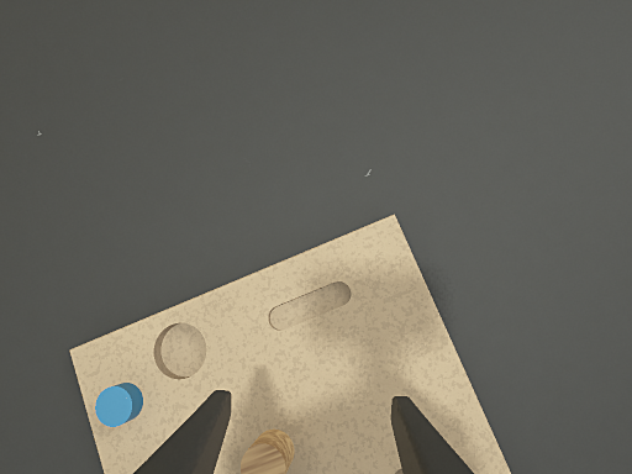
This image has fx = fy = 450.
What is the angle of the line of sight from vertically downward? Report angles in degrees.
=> Roughly 11 deg
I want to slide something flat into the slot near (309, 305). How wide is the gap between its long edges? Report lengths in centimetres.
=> Roughly 1 cm
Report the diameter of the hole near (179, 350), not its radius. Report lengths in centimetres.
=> Roughly 2 cm
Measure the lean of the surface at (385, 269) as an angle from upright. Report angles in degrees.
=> Roughly 90 deg
